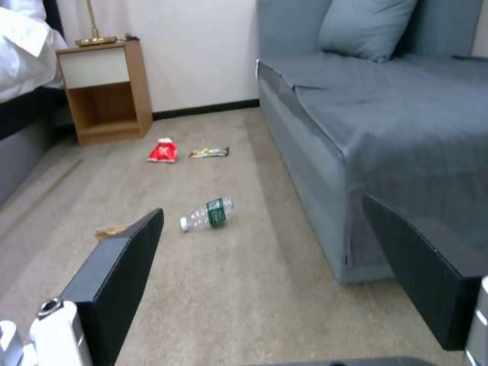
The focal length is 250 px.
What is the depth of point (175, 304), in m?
0.610
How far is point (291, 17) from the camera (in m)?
1.605
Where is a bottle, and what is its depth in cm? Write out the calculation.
Pixel: (217, 211)
Edge pixels: (180, 225), (234, 207)
Span in pixels = √((234 − 180)² + (225 − 207)²) = 57 px
Real span ≈ 18.0 cm
Distance = focal length × real span ÷ span in pixels = 250 × 18.0 ÷ 57 = 78.9 cm
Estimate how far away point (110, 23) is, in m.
1.675
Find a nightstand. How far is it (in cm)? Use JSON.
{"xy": [104, 77], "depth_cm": 147.3}
